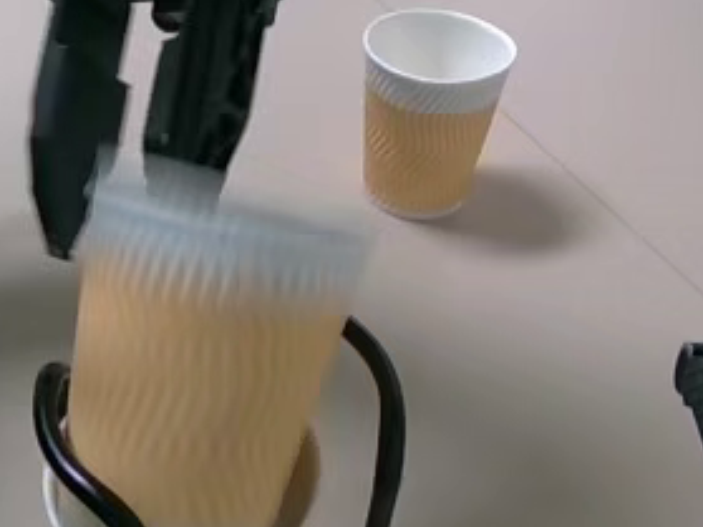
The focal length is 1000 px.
distance camera the spot at (122, 104) 26.8 centimeters
For this image, determine the depth of the spot at (459, 44). 50.0 centimeters
Compared to the spot at (59, 245), how much farther from the lens is the spot at (646, 180)? 30.5 centimeters
Let me know the depth of the spot at (175, 480). 22.7 centimeters
From where this photo was taken, how far away is the spot at (611, 202)? 53.5 centimeters
Give me the direct distance from the spot at (175, 480) to the spot at (311, 366). 4.1 centimeters
What depth would a depth sensor at the camera report for the spot at (311, 366)? 23.0 centimeters
